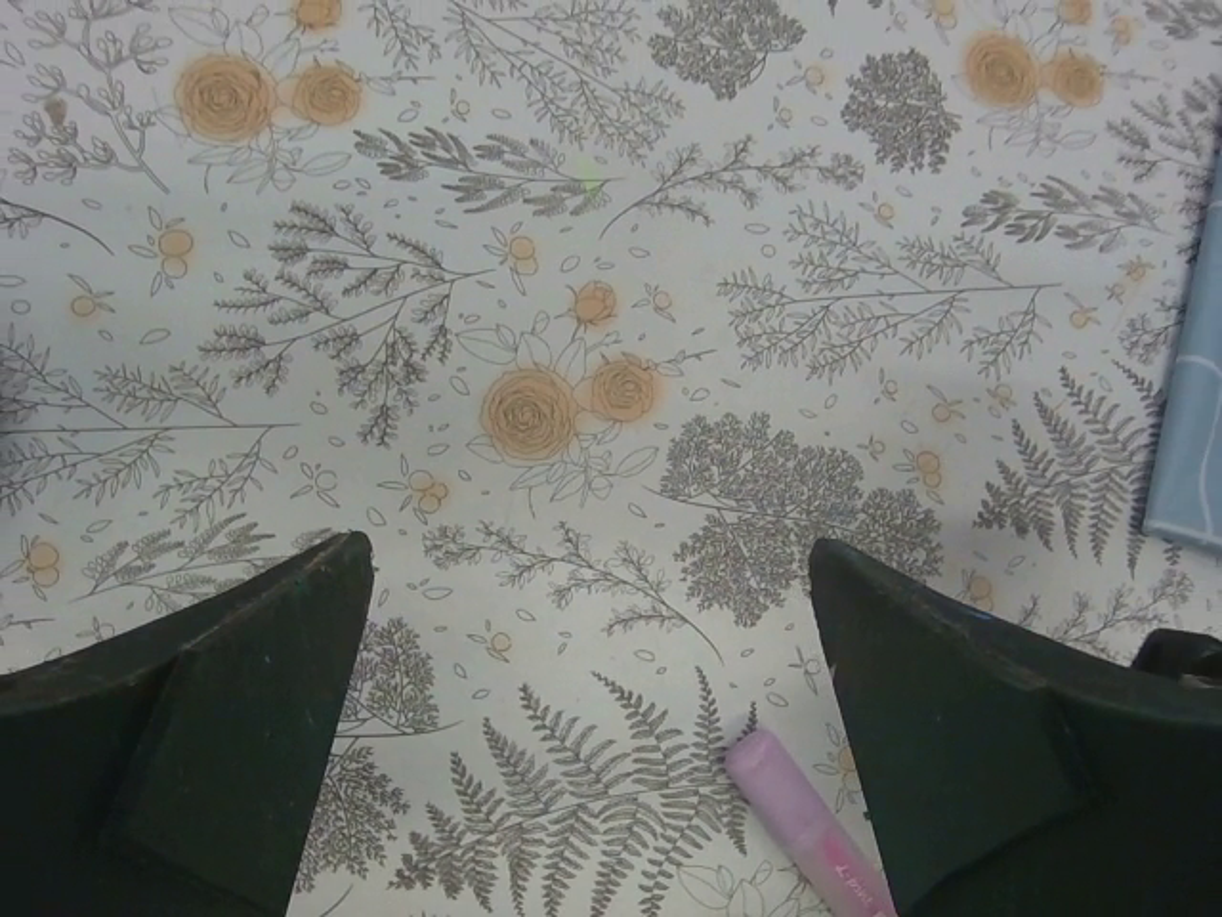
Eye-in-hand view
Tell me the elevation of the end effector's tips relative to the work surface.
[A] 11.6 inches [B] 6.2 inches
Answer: B
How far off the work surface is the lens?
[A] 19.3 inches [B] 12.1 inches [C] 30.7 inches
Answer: B
